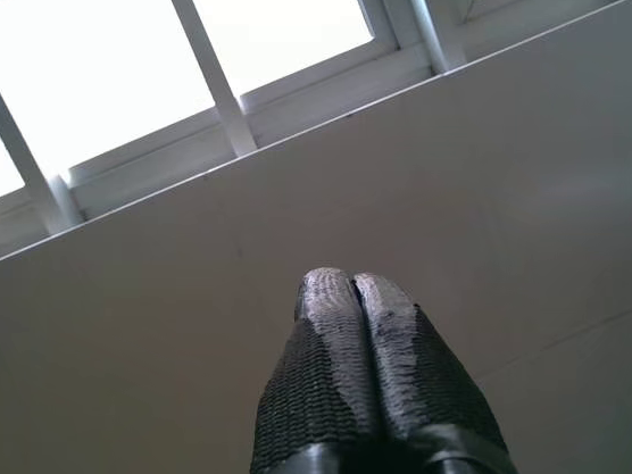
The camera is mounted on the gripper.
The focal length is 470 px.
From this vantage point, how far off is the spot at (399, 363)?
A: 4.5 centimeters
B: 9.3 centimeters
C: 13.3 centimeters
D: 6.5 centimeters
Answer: D
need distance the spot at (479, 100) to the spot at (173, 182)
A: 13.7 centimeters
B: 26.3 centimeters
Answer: B
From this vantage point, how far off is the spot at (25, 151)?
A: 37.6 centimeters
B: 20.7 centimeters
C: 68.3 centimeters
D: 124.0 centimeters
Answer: A
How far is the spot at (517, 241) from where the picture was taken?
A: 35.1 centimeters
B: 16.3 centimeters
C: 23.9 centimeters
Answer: A
